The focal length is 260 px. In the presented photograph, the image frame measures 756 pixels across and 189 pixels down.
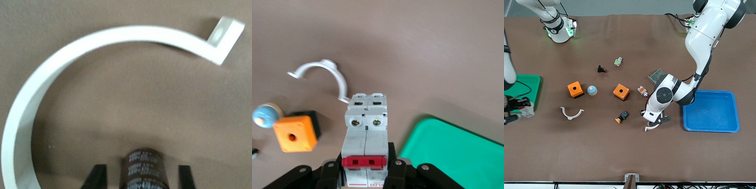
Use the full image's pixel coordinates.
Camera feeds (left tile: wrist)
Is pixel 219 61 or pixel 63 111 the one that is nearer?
pixel 219 61

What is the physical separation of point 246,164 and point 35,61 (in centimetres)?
15.4

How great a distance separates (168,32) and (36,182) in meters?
0.127

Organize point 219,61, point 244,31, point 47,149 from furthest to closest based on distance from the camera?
1. point 47,149
2. point 244,31
3. point 219,61

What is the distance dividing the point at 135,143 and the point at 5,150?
0.243 feet

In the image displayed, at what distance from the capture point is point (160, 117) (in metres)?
0.166

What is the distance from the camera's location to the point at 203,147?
17.0cm

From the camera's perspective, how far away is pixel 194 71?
0.159m

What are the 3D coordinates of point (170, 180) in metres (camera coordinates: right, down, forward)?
(0.030, 0.059, 0.176)

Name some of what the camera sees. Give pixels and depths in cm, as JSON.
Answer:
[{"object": "big white arc clamp", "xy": [42, 81], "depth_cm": 14.0}, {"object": "capacitor", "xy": [146, 188], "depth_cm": 12.7}]

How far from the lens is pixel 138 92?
0.163 m

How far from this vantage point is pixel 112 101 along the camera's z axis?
165 millimetres

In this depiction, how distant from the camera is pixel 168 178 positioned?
176 millimetres

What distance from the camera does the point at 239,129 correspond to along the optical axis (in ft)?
0.545

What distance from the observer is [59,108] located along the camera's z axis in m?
0.167

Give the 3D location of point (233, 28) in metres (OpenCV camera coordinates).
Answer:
(0.052, -0.032, 0.120)

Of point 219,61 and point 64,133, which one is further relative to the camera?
point 64,133
